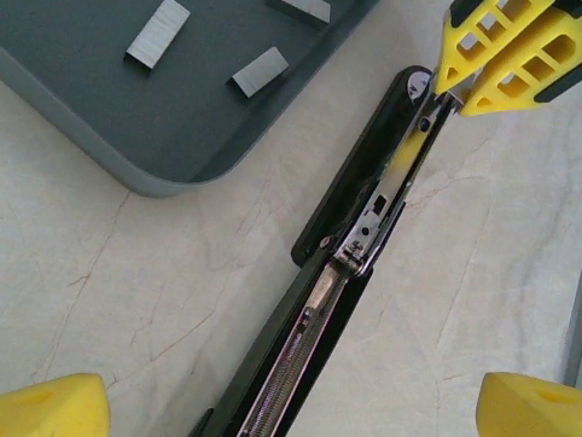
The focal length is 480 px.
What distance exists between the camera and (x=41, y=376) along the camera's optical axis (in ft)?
0.528

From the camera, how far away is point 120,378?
172 millimetres

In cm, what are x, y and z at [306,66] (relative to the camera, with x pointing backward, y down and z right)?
(-23.9, -7.6, 0.8)

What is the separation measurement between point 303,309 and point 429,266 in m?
0.099

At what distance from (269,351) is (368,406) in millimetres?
72

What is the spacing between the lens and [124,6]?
0.669 feet

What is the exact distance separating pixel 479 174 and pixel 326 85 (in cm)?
11.7

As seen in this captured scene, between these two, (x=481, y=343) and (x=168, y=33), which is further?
(x=481, y=343)

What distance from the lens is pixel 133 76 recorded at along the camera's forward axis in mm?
199

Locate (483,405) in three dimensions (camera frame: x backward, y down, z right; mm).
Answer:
(-91, 36, 37)

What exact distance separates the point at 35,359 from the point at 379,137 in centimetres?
18.5

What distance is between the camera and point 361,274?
0.664 ft

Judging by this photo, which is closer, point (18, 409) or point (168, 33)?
point (18, 409)

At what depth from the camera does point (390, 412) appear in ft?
0.737

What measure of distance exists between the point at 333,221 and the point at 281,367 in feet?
0.237

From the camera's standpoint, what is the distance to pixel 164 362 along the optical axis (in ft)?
0.595

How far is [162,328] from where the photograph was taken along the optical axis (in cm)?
18.4

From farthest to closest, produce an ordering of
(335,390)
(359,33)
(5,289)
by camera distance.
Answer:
(359,33) → (335,390) → (5,289)

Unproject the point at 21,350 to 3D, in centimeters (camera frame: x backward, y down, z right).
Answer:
(-16.0, 4.5, -9.2)

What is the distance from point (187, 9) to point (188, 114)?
0.053 meters

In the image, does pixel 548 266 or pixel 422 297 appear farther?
pixel 548 266

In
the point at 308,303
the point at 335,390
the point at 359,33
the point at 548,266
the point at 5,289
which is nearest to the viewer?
the point at 5,289

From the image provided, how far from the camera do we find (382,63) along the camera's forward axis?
0.278 meters
